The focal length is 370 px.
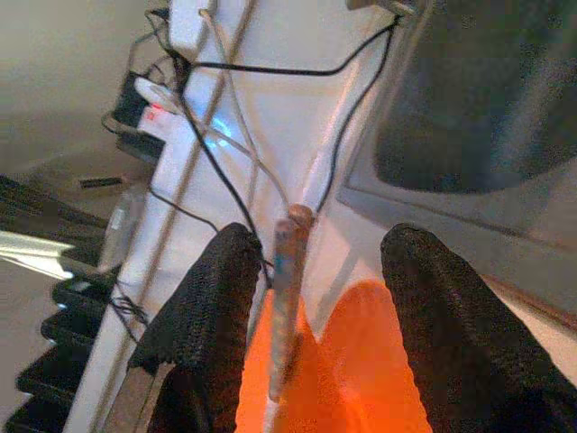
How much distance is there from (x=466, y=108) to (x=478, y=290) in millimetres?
427

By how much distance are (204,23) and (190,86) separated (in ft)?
0.257

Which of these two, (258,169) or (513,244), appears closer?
(513,244)

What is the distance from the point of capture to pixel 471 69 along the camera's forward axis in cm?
43.1

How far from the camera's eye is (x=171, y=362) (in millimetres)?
60

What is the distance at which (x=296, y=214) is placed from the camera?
0.106 m

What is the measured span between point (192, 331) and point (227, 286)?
13 millimetres

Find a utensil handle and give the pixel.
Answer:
(286, 298)

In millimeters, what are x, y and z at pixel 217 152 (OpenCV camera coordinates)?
(-102, -90, 506)

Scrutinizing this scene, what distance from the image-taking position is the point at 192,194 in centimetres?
52.0

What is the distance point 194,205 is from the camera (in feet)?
1.714

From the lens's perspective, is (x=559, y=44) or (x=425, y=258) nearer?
(x=425, y=258)

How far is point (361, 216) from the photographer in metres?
0.356

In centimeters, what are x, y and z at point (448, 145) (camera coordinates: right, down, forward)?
(18.5, -8.6, 42.9)

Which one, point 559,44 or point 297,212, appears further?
point 559,44

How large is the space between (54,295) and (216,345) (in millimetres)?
652

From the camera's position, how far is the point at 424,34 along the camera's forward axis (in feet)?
1.399

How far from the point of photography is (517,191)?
0.493 ft
